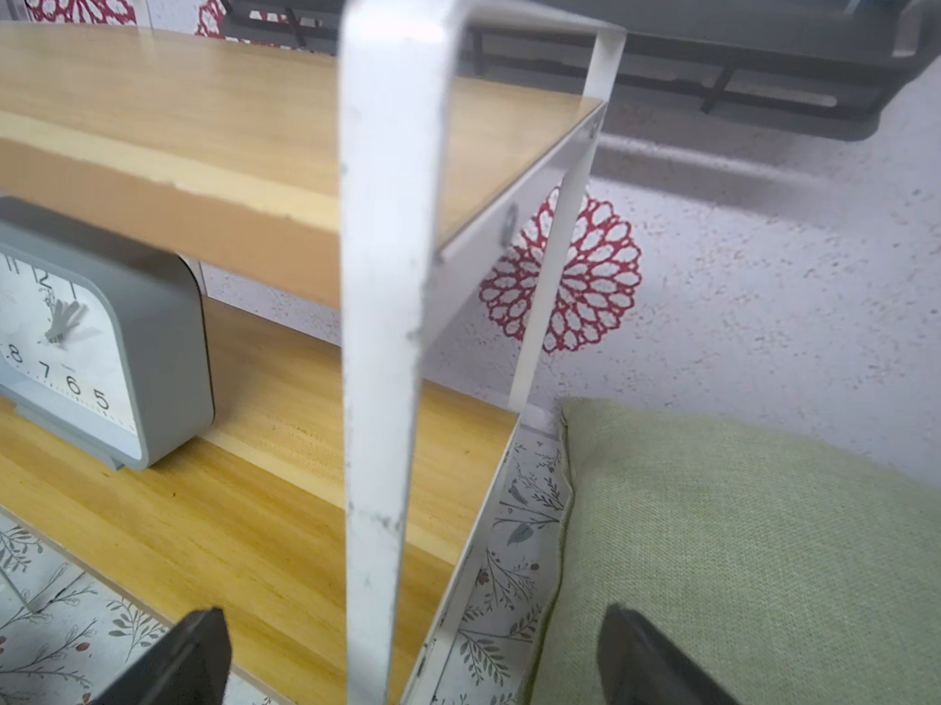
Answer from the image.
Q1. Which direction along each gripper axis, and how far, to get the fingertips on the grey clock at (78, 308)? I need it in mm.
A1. Left: 161mm / up: 20mm / forward: 142mm.

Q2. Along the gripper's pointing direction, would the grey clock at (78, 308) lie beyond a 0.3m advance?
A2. No.

